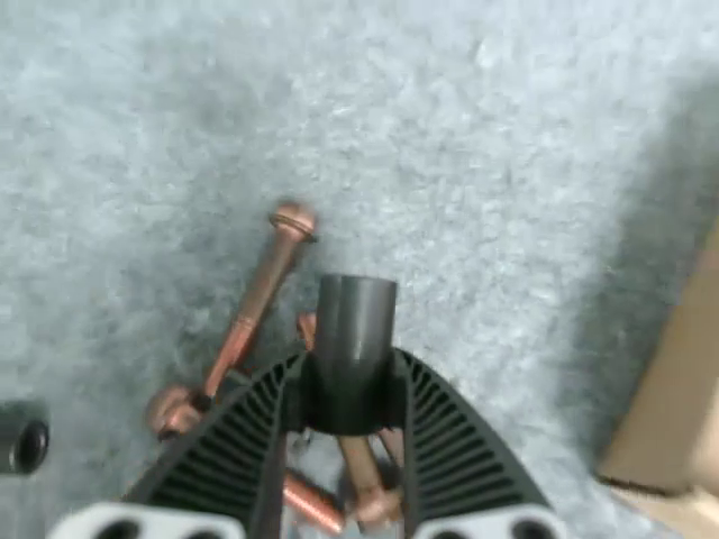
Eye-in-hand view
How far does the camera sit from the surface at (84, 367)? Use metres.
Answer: 0.18
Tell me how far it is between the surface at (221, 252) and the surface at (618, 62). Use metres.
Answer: 0.18
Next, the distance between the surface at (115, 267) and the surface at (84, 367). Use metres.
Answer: 0.04
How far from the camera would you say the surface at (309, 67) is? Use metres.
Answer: 0.21
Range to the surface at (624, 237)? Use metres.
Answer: 0.19
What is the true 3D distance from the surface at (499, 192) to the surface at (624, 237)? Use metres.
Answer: 0.05
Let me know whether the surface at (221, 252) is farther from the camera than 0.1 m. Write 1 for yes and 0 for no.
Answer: 1
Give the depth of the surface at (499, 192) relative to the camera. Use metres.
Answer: 0.19
